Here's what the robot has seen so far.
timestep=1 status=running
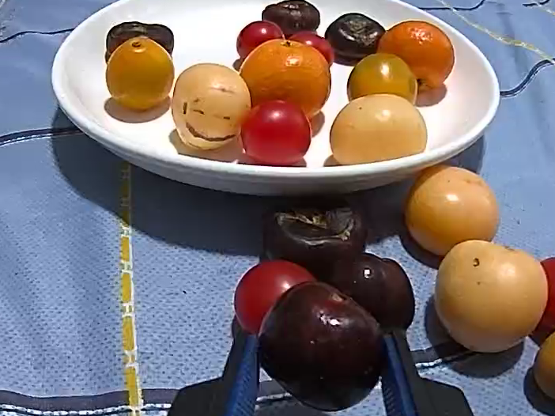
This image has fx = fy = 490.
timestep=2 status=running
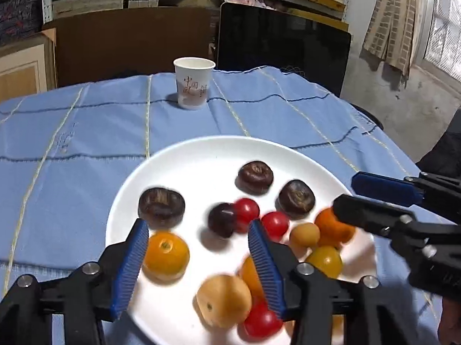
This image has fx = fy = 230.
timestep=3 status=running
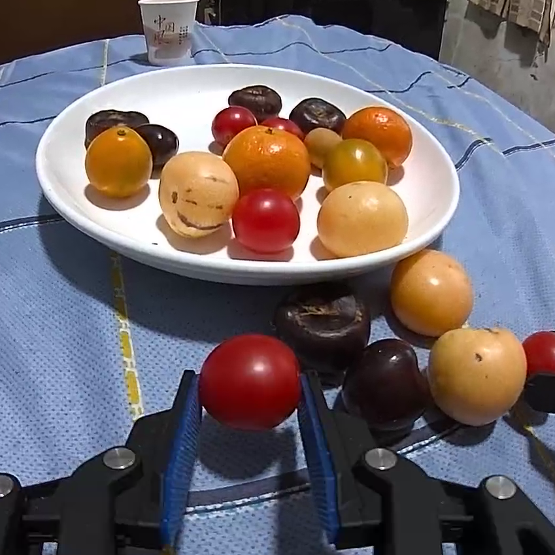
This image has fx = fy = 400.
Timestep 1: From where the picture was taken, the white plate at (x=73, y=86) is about 22 centimetres away.
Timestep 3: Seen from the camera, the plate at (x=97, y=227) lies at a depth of 15 centimetres.
